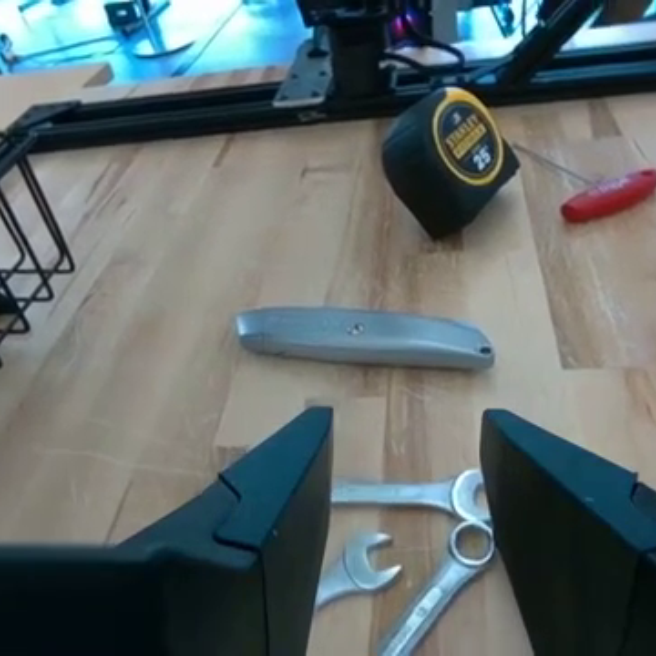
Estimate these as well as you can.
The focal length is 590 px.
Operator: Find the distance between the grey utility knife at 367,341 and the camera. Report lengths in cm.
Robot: 31.6 cm
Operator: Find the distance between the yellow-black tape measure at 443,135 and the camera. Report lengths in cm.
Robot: 36.6 cm
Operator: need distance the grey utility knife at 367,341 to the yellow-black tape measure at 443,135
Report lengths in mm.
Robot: 145 mm
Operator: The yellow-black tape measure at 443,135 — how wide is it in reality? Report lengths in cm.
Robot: 8.2 cm
